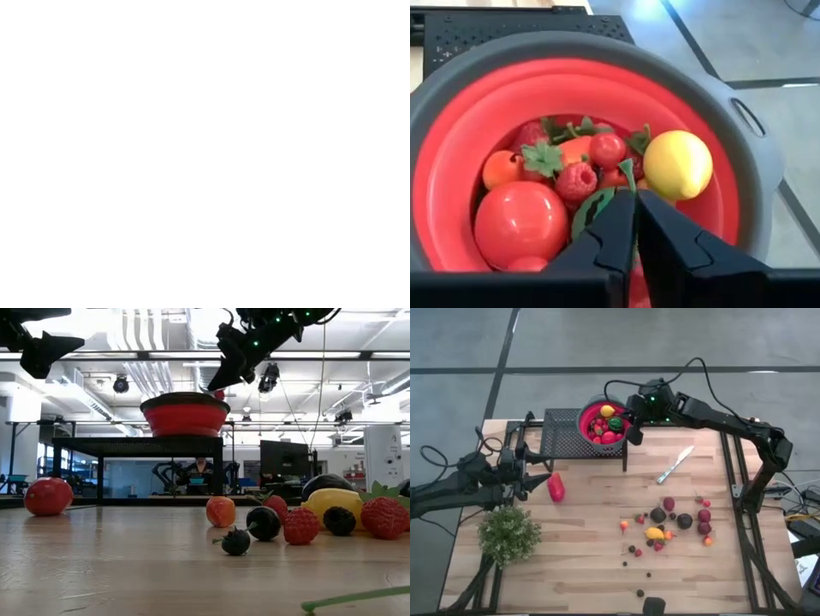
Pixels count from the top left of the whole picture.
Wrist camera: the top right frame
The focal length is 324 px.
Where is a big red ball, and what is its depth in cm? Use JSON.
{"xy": [520, 225], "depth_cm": 17.6}
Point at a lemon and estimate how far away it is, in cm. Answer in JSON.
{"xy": [678, 164], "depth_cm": 19.2}
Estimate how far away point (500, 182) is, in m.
0.204
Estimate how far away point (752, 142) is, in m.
0.200
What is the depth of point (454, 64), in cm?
18.4
